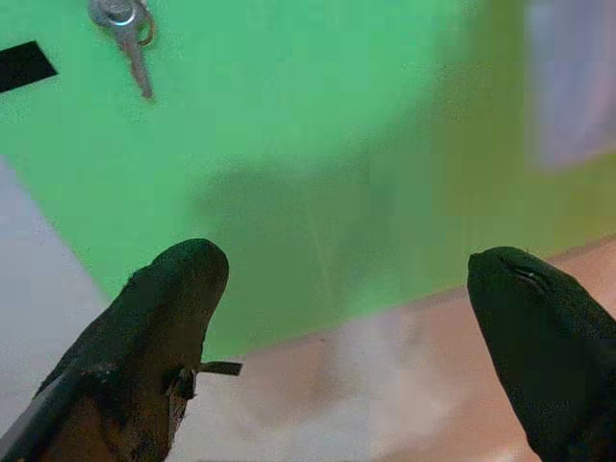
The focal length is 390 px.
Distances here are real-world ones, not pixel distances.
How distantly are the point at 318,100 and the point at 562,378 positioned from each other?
19.1 cm

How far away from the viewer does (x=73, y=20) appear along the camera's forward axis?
0.578ft

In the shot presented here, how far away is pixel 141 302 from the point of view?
0.07m

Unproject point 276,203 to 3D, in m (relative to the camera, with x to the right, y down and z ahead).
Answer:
(-0.022, -0.017, 0.255)

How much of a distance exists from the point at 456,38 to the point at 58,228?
0.842ft

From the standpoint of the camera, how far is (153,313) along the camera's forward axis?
6.6 centimetres

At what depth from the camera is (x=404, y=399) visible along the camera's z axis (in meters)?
0.43

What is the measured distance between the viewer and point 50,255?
0.24 metres

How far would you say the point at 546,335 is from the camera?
7.1cm

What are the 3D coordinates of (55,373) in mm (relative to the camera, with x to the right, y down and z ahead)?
(-38, 21, 57)

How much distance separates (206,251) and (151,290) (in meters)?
0.02

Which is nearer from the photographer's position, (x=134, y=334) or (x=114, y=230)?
(x=134, y=334)

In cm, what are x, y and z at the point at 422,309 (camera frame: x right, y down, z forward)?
(9.8, 7.1, 34.9)

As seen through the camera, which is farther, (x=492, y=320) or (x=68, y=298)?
(x=68, y=298)

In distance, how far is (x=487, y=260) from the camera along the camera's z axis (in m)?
0.09

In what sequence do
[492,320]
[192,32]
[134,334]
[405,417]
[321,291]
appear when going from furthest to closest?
[405,417] → [321,291] → [192,32] → [492,320] → [134,334]

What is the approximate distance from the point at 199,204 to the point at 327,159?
0.08 metres

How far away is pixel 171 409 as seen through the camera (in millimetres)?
71

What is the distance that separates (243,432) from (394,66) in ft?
1.20

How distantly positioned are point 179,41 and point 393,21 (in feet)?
0.37

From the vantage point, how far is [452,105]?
0.24m

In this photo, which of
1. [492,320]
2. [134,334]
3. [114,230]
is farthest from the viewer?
[114,230]

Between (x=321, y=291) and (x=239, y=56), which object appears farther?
(x=321, y=291)
